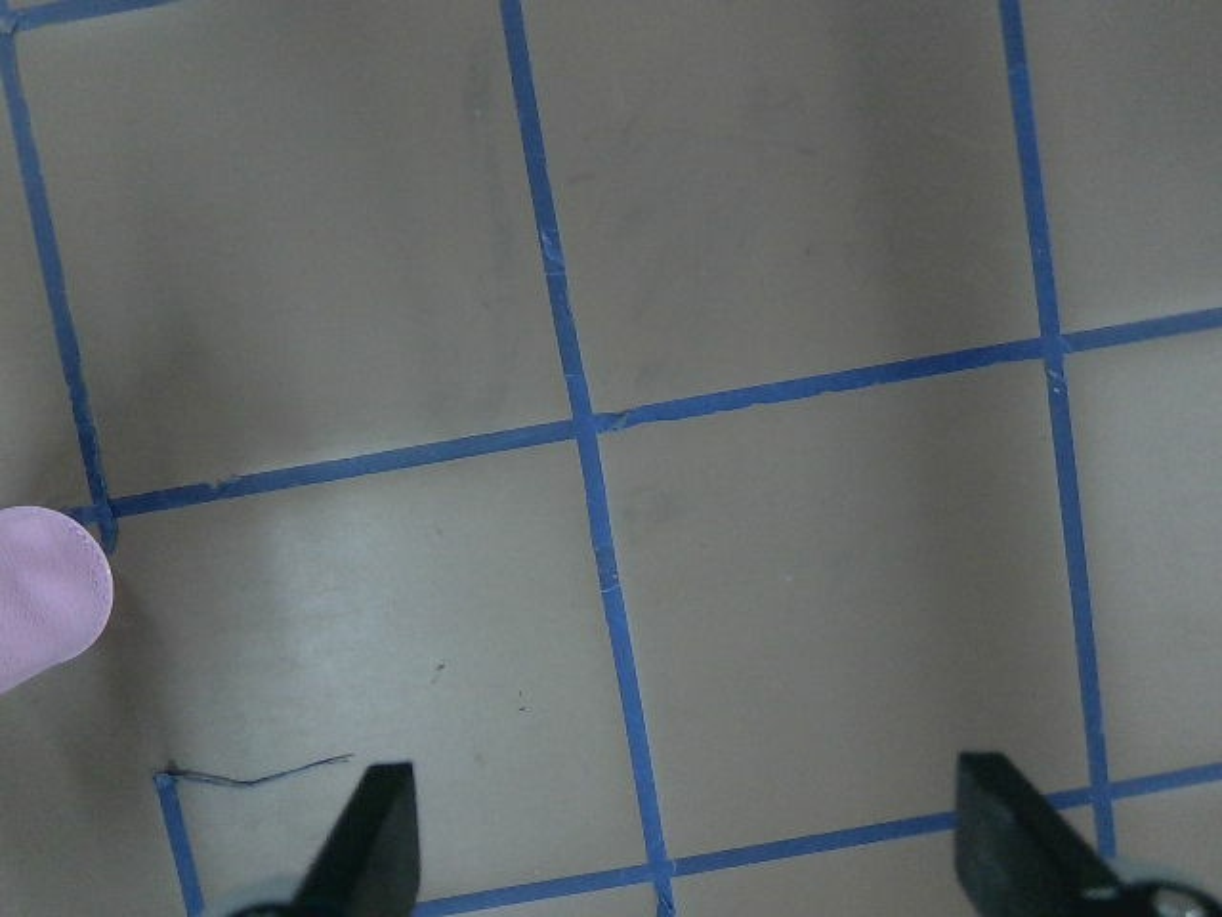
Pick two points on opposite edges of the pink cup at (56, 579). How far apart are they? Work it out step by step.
Physical span ≈ 7.3 cm
Edges: (56, 512), (56, 663)
Apparent span = 663 − 512 = 151 px
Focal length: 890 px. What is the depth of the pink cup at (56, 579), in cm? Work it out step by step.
Distance = focal length × physical span / apparent span = 890 × 7.3 / 151 = 43.0 cm
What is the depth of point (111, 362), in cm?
43.7
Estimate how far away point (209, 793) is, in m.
0.462
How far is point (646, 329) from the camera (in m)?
0.439
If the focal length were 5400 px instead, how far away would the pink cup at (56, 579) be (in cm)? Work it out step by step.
Distance = focal length × physical span / apparent span = 5400 × 7.3 / 151 = 261.1 cm
